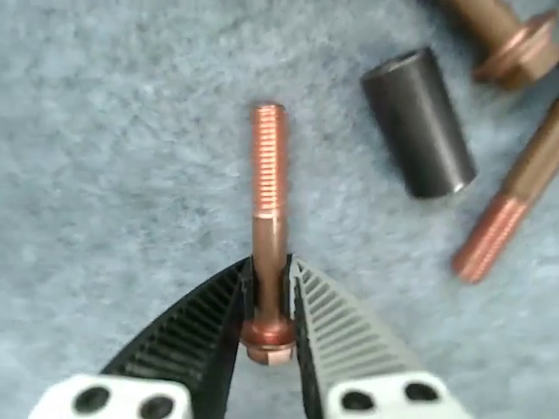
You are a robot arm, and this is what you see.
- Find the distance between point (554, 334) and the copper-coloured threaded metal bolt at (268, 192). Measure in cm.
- Close to 10.3 centimeters.
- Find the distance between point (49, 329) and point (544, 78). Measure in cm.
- Close to 16.8 centimeters.
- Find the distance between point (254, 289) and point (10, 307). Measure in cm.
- Close to 8.5 centimeters.
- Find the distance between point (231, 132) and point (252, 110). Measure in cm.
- Close to 0.9 centimeters.
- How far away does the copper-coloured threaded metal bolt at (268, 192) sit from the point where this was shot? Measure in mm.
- 108 millimeters from the camera.
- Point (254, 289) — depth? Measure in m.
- Around 0.120 meters.
